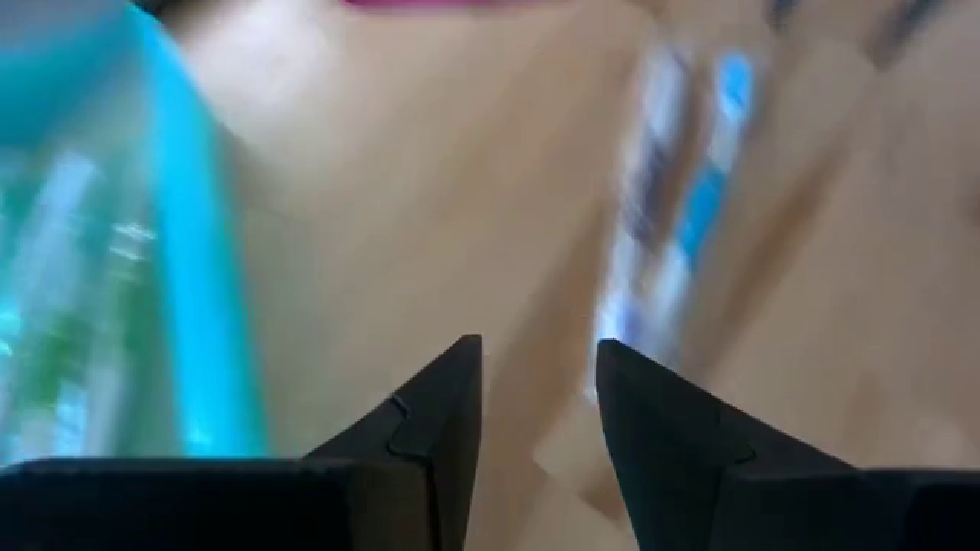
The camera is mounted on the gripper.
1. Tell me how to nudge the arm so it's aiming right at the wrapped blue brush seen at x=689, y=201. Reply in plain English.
Needs 8.7cm right and 0.8cm up to point at the wrapped blue brush seen at x=689, y=201.
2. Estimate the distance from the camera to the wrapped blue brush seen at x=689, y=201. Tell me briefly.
Looks like 24.6cm.
